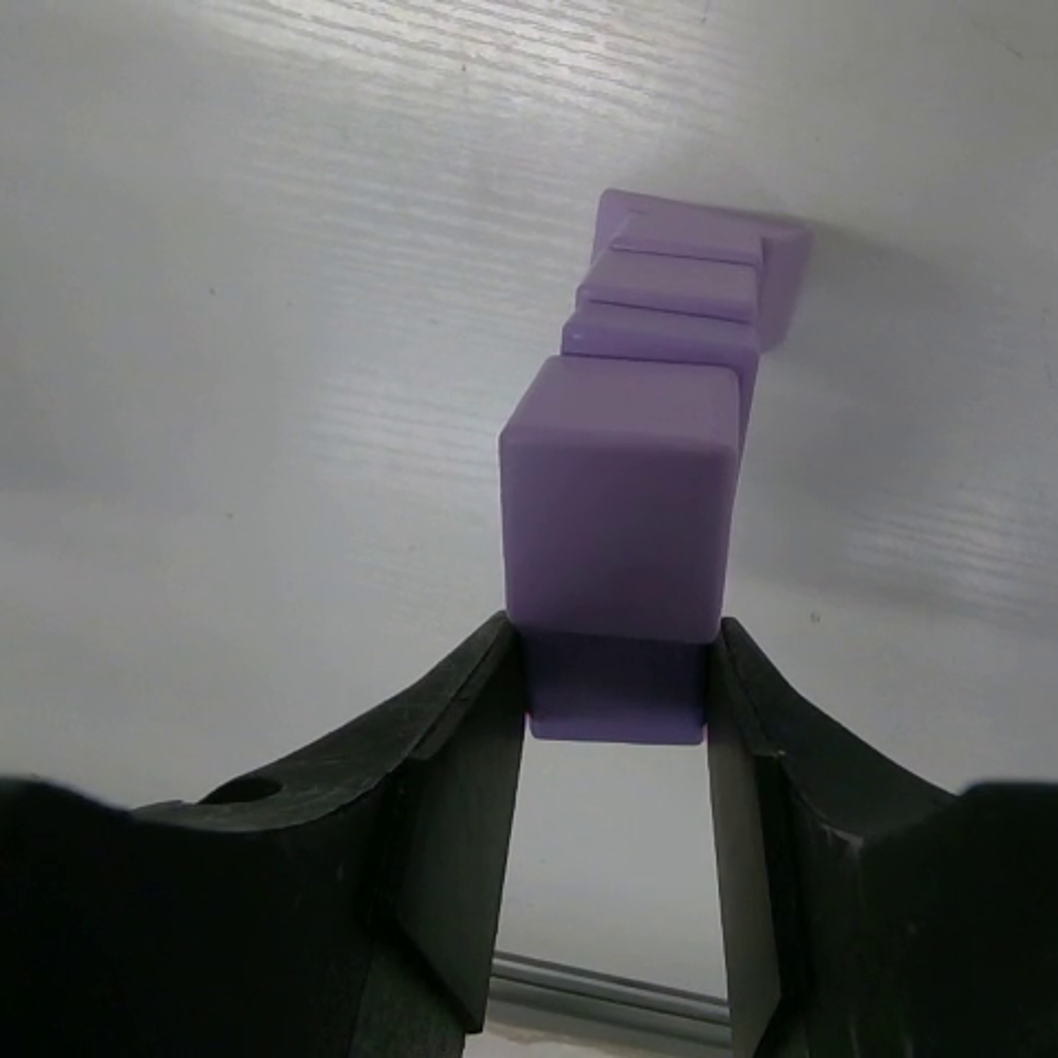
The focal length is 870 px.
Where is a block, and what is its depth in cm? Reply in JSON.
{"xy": [618, 450], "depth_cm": 11.5}
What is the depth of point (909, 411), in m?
0.233
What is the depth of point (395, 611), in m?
0.280
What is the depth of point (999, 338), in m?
0.221
